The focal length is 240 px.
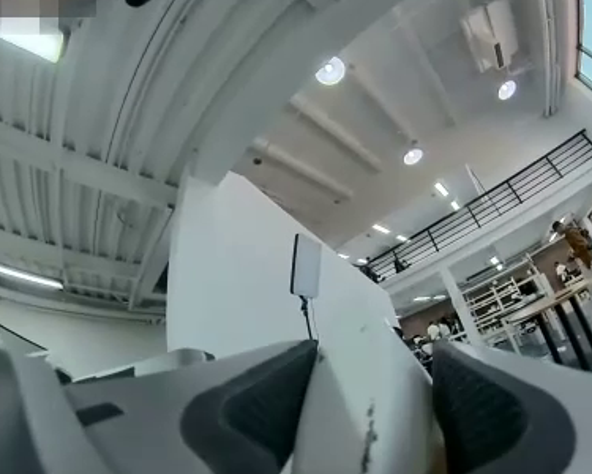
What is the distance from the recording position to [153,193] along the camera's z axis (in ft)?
7.100

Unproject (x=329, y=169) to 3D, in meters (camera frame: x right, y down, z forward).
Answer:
(0.962, -2.073, 7.159)

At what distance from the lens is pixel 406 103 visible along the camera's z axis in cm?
502.1

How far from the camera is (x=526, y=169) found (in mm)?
3875

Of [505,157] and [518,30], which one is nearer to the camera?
[518,30]

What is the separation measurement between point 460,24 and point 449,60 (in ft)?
2.929

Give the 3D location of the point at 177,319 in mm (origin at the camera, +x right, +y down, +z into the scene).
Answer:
(-755, 508, 1478)

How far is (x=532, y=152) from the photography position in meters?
3.767

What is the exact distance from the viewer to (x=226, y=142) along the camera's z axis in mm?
1727

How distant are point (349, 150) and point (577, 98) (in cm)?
635.5

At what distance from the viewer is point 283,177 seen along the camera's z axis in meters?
7.112

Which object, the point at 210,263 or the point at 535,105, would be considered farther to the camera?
the point at 535,105

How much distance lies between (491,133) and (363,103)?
12.025 ft

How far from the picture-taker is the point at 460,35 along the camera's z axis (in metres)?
3.261

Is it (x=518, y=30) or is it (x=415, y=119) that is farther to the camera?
(x=415, y=119)

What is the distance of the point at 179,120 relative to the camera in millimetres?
1758

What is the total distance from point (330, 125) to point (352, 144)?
90.7cm

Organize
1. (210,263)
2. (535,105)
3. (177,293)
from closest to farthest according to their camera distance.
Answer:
(177,293), (210,263), (535,105)

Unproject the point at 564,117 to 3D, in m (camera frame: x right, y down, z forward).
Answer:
(6.569, -3.149, 3.104)

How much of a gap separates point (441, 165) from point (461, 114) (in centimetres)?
161.3

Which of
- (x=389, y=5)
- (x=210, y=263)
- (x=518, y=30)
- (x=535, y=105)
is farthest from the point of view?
(x=535, y=105)

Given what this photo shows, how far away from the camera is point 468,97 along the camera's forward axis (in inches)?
177.47

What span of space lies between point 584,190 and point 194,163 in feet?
24.025
